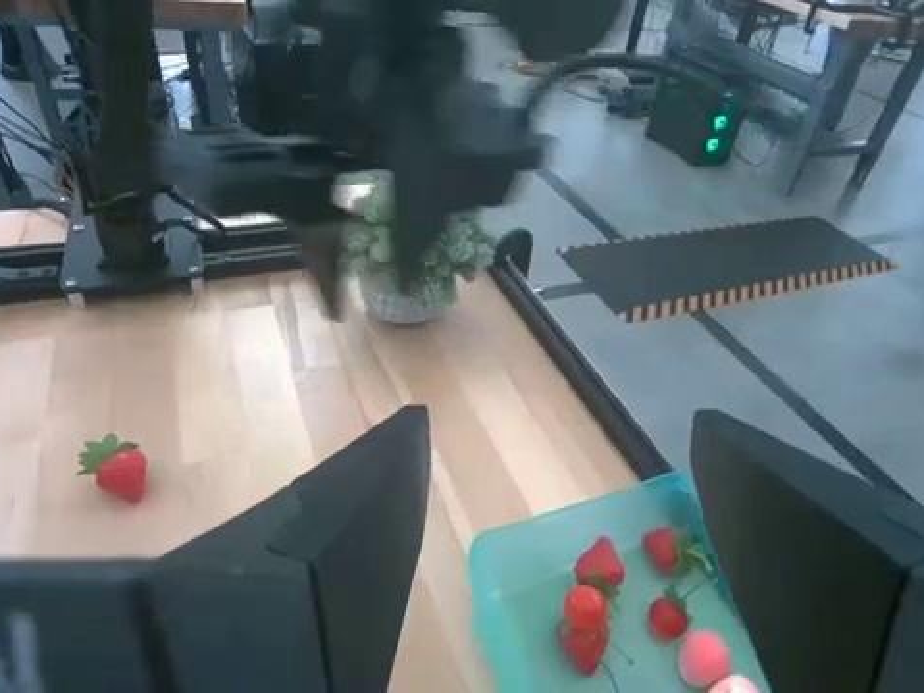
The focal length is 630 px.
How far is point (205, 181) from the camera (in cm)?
23.7
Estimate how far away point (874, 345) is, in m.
2.373
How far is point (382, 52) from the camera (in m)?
0.258
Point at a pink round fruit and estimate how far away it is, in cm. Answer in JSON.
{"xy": [705, 653], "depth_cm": 38.0}
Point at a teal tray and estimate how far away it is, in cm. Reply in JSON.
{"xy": [522, 557], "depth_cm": 40.7}
